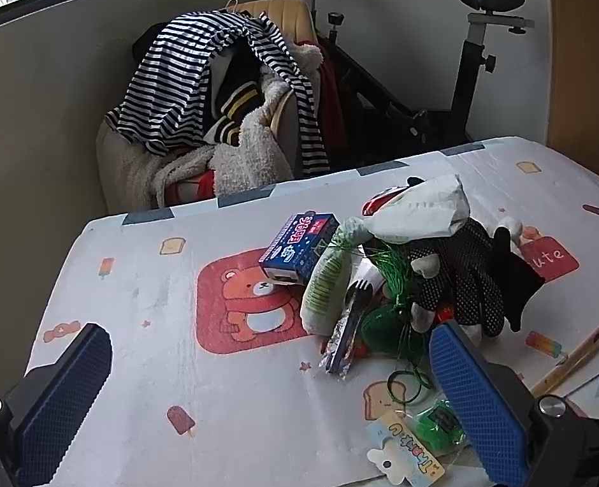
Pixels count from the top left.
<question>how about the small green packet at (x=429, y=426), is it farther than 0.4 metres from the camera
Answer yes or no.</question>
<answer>No</answer>
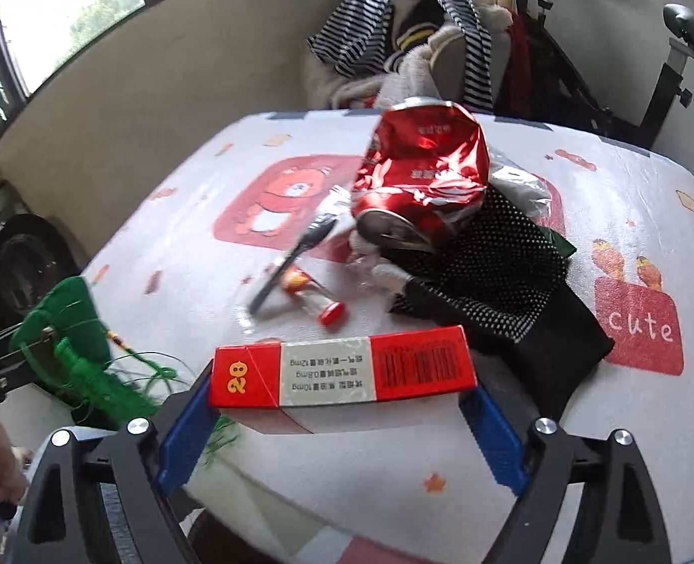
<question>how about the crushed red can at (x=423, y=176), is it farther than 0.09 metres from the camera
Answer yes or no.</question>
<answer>Yes</answer>
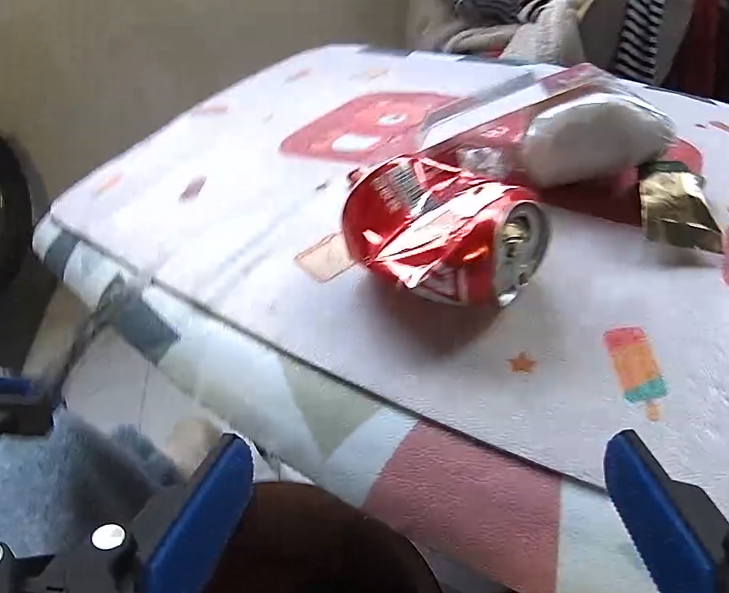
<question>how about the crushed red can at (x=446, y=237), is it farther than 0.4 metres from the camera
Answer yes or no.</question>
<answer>No</answer>
